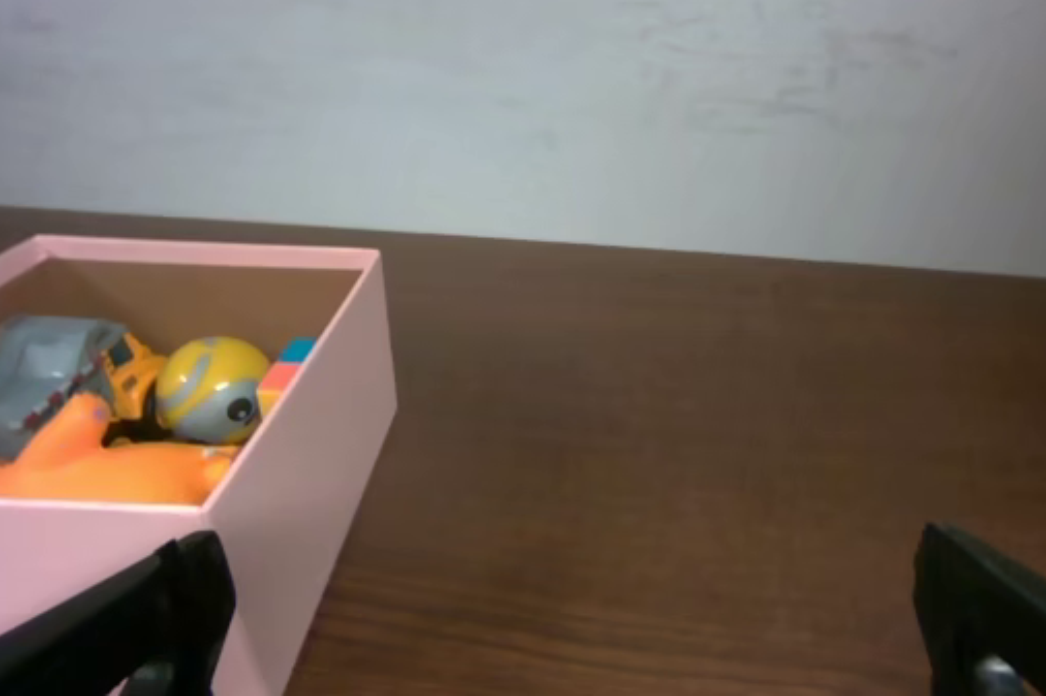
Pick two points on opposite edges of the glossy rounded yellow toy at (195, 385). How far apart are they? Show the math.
True size: about 4.7 cm
Endpoints: (158, 379), (254, 396)
Size in pixels = sqrt((254 - 158)^2 + (396 - 379)^2) = 97 px
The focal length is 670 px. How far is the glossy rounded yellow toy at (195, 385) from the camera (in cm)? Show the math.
Depth = focal length * true size / size in pixels = 670 * 4.7 / 97 = 32.5 cm
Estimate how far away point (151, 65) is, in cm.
58.9
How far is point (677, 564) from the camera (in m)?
0.306
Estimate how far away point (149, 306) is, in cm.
36.9
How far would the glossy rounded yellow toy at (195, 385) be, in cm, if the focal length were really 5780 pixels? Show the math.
Depth = focal length * true size / size in pixels = 5780 * 4.7 / 97 = 280.1 cm
